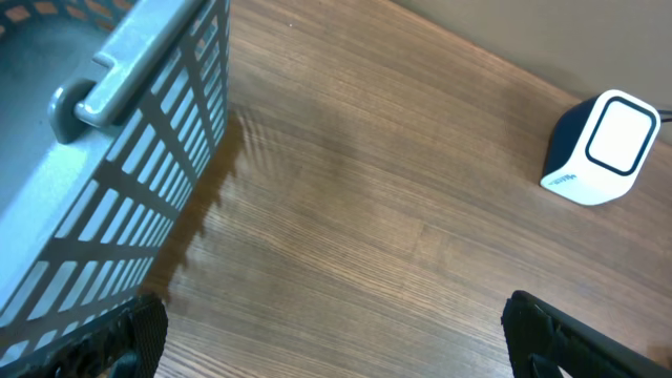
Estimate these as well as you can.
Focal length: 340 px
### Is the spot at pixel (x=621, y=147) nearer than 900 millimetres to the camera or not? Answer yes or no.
Yes

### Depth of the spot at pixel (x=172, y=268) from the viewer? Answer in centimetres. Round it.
35 centimetres

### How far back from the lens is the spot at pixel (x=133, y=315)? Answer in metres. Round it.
0.08 metres

